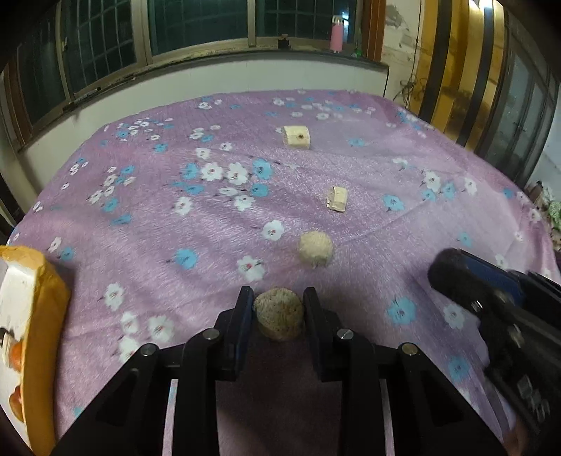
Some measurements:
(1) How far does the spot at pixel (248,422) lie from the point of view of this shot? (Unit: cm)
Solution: Approx. 8.1 centimetres
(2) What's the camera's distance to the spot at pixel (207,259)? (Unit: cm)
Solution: Approx. 14.4 centimetres
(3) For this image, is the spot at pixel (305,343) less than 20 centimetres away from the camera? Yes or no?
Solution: Yes
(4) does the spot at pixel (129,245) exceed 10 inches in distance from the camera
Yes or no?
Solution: No
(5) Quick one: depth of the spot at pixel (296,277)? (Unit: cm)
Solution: Approx. 13.7 centimetres
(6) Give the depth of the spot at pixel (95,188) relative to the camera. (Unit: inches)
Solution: Approx. 8.3 inches
